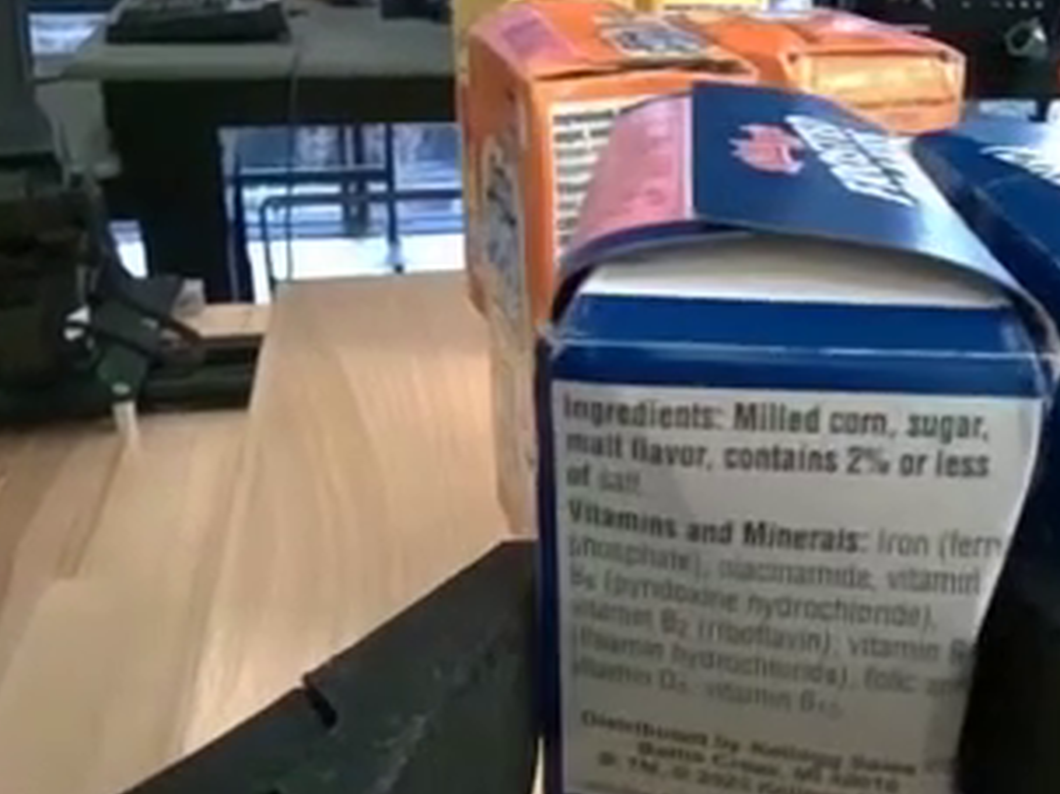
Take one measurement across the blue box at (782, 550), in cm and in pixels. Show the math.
Actual span ≈ 3.5 cm
Opposite edges: (543, 550), (1005, 550)
Apparent span = 1005 − 543 = 462 px
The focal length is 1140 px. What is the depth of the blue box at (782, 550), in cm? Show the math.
Depth = focal length × actual span ÷ apparent span = 1140 × 3.5 ÷ 462 = 8.6 cm
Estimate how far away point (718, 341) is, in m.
0.08
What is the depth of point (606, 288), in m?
0.09
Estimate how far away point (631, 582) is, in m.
0.09
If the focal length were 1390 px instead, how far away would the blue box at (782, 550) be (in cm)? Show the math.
Depth = focal length × actual span ÷ apparent span = 1390 × 3.5 ÷ 462 = 10.5 cm
